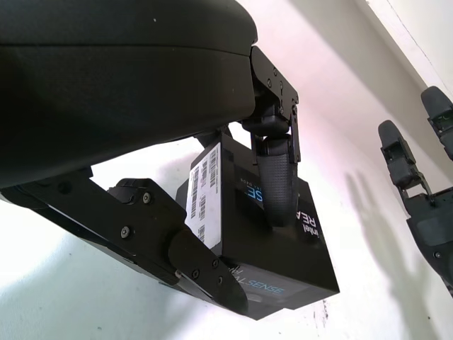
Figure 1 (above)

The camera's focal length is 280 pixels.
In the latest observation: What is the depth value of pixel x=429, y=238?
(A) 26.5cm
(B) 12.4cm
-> A
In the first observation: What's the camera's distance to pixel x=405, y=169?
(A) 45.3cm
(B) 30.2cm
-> B
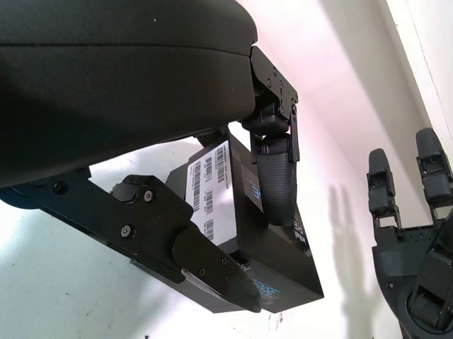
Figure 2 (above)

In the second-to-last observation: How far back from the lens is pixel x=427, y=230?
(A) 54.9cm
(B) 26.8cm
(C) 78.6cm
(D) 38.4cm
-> B
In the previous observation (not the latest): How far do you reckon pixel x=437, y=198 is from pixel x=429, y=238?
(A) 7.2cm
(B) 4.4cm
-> B
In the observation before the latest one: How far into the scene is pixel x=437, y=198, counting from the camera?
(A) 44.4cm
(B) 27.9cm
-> B
